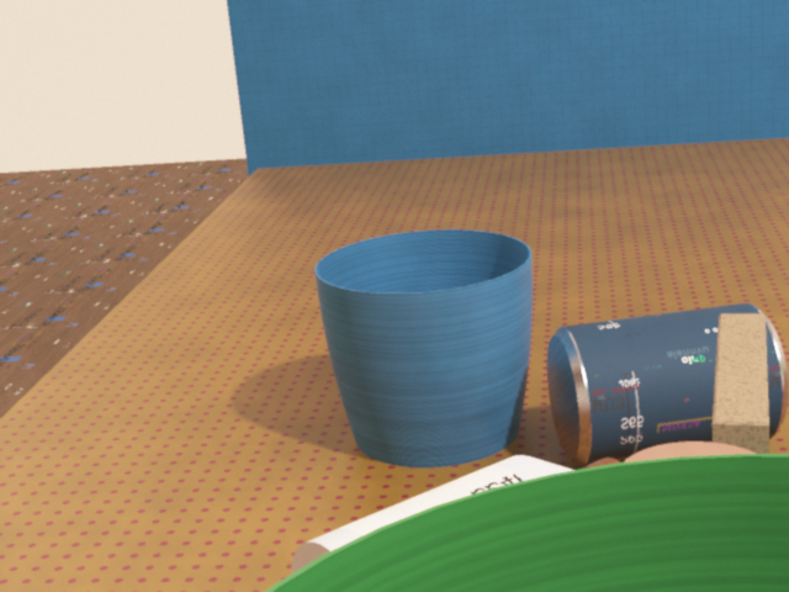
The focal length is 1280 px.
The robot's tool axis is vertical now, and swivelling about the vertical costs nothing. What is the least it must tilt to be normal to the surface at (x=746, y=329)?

0°.

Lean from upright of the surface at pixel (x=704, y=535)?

1°.

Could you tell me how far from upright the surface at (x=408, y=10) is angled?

0°.

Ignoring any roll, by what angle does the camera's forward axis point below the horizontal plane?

18°.

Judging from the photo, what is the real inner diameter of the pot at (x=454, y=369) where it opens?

12 centimetres.

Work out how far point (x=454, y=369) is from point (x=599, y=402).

8 centimetres.

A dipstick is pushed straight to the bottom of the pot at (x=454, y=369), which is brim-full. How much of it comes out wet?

10 centimetres.

